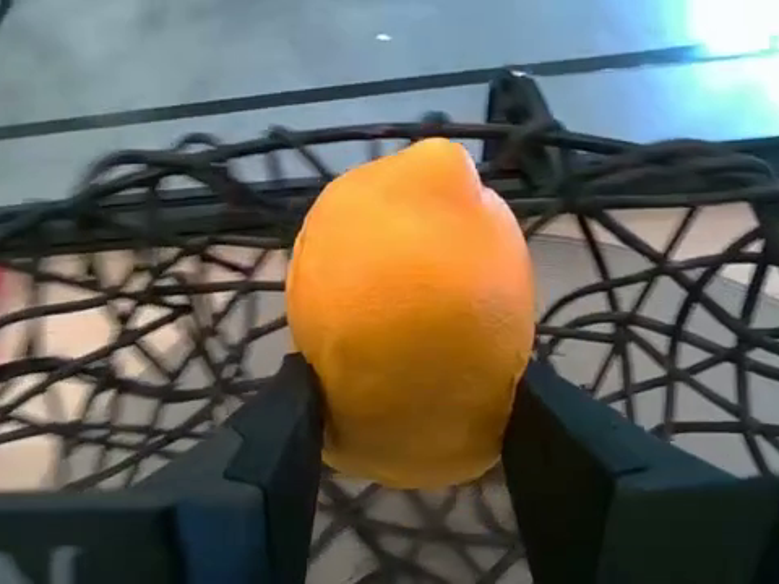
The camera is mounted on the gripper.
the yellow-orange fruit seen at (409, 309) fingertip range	3.1 cm
